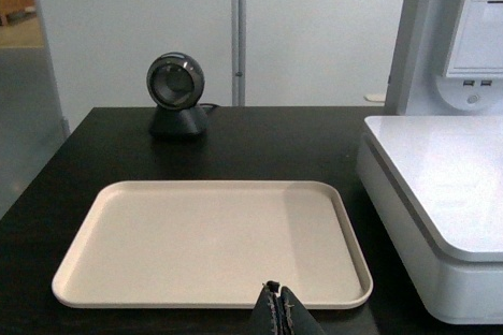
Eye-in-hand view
With the camera at the origin and axes x forward, y left, z up, what are the coordinates of the round grey barcode scanner in metres?
(0.681, 0.097, 0.193)
